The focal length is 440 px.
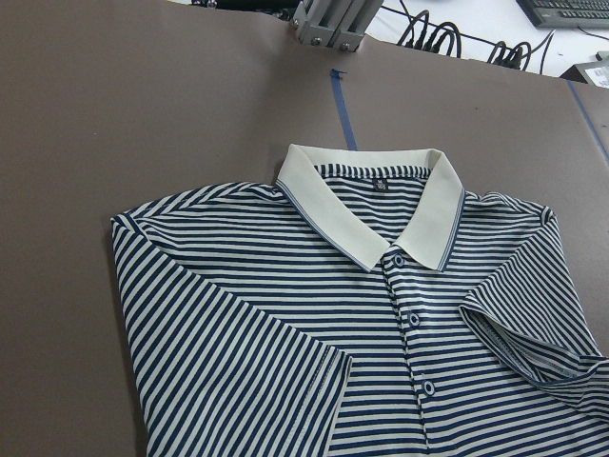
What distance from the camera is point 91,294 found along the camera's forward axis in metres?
0.268

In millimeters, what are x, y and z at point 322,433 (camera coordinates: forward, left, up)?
(281, -11, -129)

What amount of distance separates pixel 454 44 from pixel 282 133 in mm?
362

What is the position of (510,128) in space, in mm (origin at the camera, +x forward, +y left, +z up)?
(523, -243, 122)

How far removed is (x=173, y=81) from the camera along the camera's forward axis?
360 millimetres

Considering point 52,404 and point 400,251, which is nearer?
point 52,404

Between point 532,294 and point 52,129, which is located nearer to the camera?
point 52,129

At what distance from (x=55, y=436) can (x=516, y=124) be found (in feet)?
1.775

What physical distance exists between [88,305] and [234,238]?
102 mm

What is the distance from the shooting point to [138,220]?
0.289 meters

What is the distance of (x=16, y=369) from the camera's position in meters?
0.236

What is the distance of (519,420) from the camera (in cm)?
34.4

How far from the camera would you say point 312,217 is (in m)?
0.343

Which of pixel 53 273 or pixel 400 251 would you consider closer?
pixel 53 273

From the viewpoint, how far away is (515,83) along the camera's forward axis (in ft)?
1.872

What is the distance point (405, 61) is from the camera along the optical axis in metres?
0.497

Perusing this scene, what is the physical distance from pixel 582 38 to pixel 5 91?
1113 millimetres

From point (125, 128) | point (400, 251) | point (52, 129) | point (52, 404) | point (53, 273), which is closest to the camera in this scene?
point (52, 404)

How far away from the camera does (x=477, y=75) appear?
1.780 feet

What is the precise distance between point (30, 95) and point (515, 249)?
429mm

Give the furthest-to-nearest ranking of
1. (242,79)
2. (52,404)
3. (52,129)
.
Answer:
(242,79) > (52,129) > (52,404)

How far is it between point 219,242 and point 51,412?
0.137 metres

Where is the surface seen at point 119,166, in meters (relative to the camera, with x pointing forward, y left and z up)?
(0.310, 0.130, 0.045)
